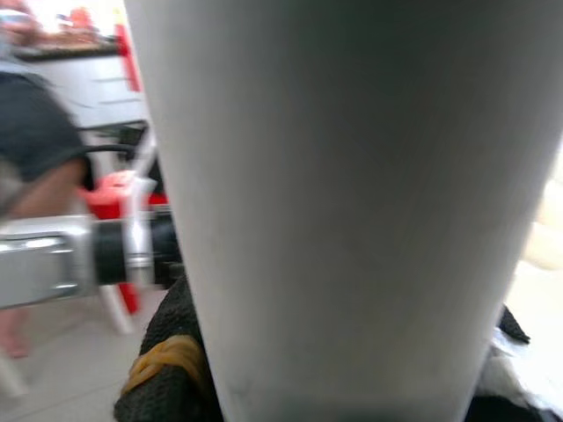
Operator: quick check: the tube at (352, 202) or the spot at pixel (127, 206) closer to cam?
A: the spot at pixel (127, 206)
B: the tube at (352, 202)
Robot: B: the tube at (352, 202)
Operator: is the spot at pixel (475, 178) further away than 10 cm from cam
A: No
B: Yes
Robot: A: No
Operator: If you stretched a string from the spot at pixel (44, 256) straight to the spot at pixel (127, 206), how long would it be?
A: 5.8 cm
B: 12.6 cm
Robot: A: 5.8 cm
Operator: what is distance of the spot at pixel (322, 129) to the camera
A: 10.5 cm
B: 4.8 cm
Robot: B: 4.8 cm
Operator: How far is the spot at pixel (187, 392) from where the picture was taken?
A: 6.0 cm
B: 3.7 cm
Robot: A: 6.0 cm
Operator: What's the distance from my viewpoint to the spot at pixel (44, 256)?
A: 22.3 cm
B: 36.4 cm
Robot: A: 22.3 cm
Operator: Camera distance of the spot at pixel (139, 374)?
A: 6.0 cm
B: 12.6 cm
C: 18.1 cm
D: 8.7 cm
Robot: A: 6.0 cm
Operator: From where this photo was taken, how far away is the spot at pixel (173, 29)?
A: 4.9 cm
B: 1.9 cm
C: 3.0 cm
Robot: A: 4.9 cm
